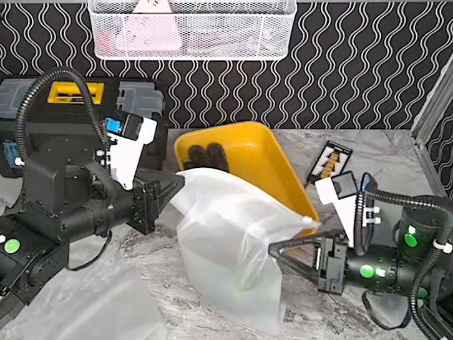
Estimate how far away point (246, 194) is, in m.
0.69
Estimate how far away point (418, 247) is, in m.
0.50
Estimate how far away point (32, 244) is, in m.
0.48
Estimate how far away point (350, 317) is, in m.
0.92
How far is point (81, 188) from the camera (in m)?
0.50
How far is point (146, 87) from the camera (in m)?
1.07
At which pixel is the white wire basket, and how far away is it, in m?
(133, 19), 0.905 m
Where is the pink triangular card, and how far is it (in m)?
(151, 26), 0.880 m
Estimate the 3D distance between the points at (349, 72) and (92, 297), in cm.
80.0
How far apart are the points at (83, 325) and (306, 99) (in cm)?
76.5
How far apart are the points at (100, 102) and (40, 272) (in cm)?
62.7
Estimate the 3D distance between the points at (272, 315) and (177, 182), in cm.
26.4
